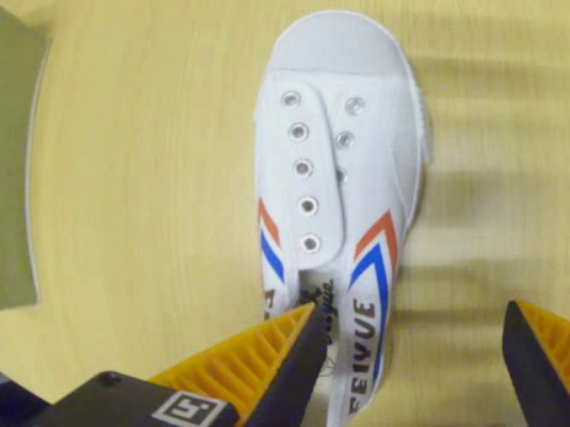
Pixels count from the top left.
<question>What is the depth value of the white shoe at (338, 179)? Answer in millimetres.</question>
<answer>about 169 mm</answer>
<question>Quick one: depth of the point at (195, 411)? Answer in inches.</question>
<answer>about 3.3 in</answer>
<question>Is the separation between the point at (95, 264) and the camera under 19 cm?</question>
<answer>no</answer>
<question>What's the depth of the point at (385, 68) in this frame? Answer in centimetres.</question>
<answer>about 16.4 cm</answer>
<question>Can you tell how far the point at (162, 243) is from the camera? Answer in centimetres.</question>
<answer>about 24.0 cm</answer>
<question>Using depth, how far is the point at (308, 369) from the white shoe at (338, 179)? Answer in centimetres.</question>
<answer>about 9.1 cm</answer>
